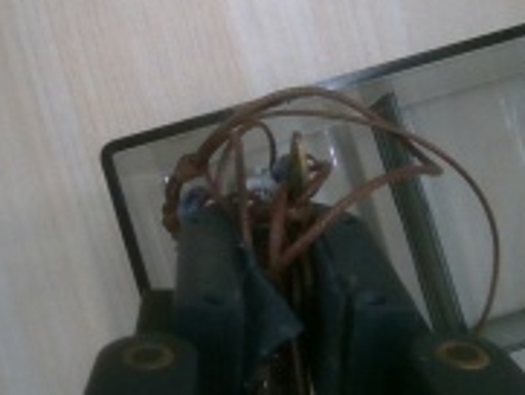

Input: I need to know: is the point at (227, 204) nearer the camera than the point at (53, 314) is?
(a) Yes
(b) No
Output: (a) Yes
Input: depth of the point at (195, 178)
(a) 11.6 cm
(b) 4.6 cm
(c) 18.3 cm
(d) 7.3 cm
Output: (a) 11.6 cm
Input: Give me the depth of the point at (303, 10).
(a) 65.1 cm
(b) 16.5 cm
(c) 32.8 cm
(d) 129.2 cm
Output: (b) 16.5 cm
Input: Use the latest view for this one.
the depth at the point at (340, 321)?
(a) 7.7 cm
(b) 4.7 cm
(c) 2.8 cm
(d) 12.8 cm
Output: (a) 7.7 cm
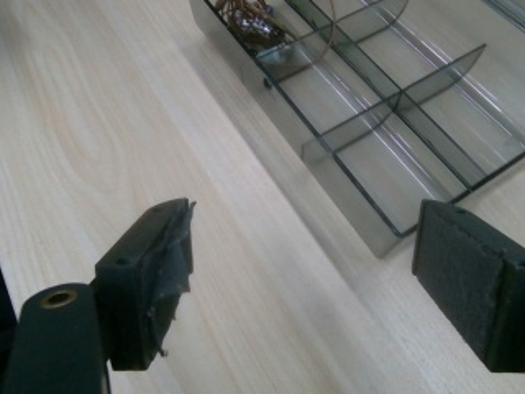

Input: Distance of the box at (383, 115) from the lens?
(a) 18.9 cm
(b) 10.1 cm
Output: (a) 18.9 cm
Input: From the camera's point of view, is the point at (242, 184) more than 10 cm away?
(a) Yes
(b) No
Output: (a) Yes
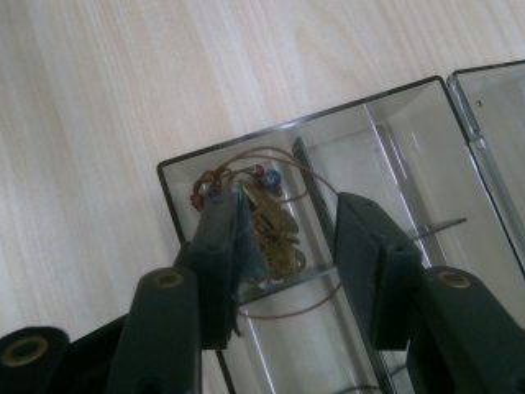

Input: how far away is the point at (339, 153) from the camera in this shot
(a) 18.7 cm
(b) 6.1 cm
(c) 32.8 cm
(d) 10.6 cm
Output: (a) 18.7 cm
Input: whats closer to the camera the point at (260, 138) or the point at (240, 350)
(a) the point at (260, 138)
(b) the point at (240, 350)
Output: (a) the point at (260, 138)
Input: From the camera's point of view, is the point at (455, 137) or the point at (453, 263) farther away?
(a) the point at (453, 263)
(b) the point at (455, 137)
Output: (a) the point at (453, 263)
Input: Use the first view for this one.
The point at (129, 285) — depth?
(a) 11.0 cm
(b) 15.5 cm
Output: (b) 15.5 cm
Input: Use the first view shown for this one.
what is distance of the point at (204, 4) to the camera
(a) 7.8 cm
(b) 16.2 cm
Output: (b) 16.2 cm
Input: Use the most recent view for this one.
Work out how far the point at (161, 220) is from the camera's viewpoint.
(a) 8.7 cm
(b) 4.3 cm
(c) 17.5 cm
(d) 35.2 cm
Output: (c) 17.5 cm
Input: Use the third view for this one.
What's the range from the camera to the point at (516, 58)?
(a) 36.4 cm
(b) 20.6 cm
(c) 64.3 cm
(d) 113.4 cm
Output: (b) 20.6 cm
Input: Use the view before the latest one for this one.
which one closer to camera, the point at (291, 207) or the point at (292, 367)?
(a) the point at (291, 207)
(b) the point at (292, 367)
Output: (b) the point at (292, 367)
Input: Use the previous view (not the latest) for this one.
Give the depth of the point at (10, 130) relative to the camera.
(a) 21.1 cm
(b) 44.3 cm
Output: (a) 21.1 cm
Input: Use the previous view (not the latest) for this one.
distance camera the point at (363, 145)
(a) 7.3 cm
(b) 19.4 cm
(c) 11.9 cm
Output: (b) 19.4 cm
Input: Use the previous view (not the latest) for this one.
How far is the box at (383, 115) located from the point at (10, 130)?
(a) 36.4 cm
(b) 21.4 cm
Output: (b) 21.4 cm
